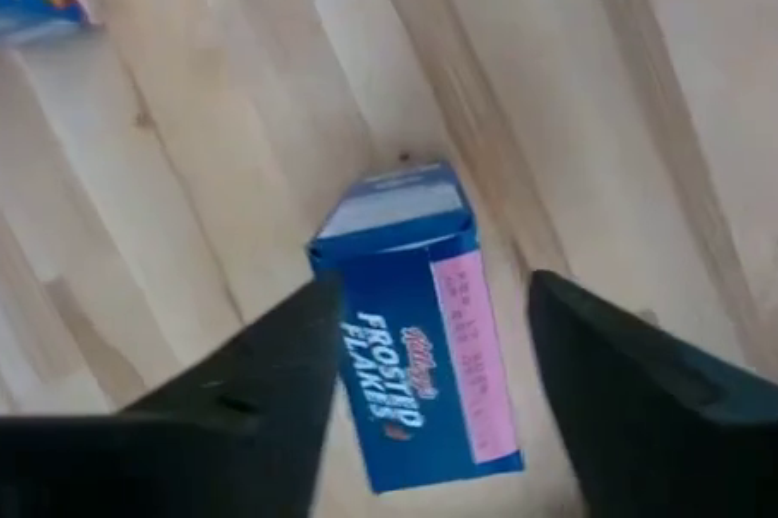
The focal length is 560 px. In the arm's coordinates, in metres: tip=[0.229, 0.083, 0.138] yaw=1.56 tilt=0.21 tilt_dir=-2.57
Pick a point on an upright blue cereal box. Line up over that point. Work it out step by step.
Upright blue cereal box: pixel (408, 337)
Where the gripper would land: (452, 270)
Error right in the image ≈ -0.010 m
Error up in the image ≈ -0.017 m
Image right, in the arm's axes = (cos(yaw), sin(yaw)) = (cos(1.56), sin(1.56)) = (0.011, 1.000)
Image up, in the arm's axes = (-sin(yaw), cos(yaw)) = (-1.000, 0.011)
Move = error right × image right + error up × image up = -0.010 × (0.011, 1.000) + (-0.017) × (-1.000, 0.011) = (0.017, -0.010) m
New position = tip + move = (0.229, 0.083) + (0.017, -0.010) = (0.246, 0.073) m
Length of the move = √(0.017² + (-0.010)²) = 0.01972 m
Lined up before moving (within 0.02 m)? 0.01972 < 0.02, so yes
